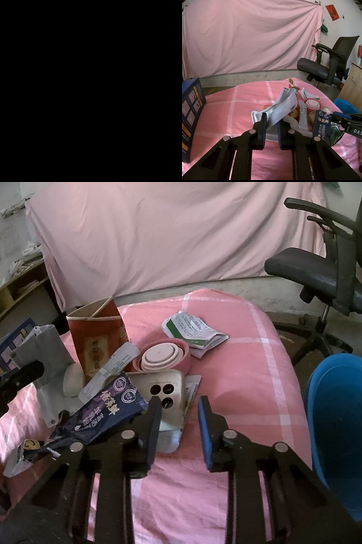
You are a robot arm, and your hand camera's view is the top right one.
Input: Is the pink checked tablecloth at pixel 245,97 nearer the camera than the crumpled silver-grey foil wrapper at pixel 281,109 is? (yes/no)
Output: No.
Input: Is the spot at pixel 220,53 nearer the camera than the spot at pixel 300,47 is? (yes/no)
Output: Yes.
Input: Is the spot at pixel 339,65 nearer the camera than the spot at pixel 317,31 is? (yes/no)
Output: Yes.
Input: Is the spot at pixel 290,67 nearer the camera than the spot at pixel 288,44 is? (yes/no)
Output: No.
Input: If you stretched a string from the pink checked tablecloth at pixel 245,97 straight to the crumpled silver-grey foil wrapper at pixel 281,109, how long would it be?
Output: 14.4 cm.
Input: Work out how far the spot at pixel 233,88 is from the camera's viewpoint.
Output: 25.5 cm.
